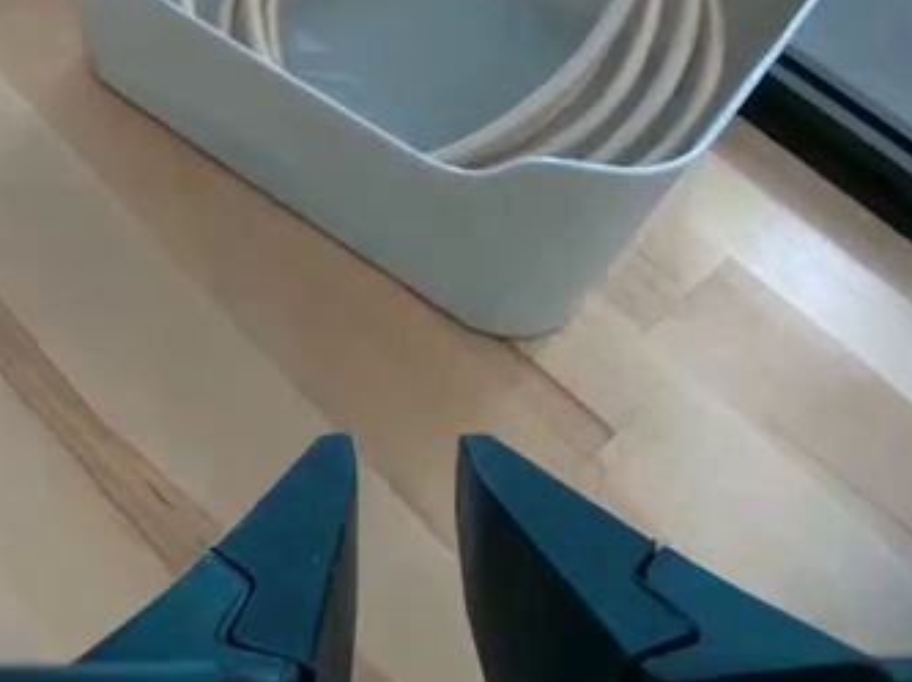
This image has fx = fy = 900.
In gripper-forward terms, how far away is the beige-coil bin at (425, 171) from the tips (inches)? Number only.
4.3
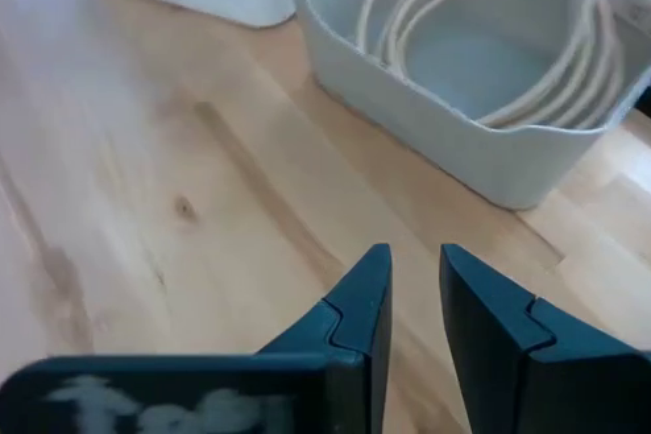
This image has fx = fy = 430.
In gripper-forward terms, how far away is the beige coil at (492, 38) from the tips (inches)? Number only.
9.5
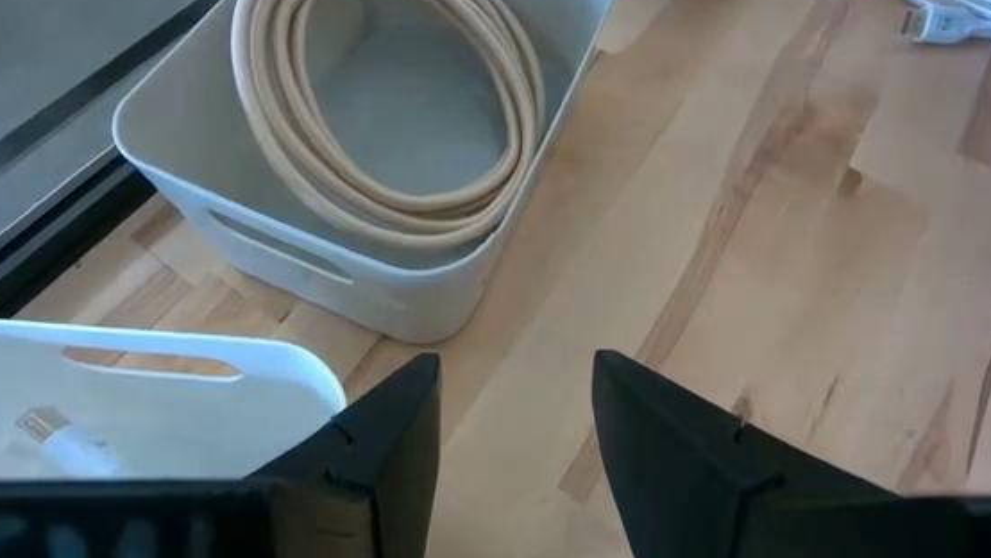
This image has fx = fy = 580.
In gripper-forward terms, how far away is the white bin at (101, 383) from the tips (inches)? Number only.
2.6
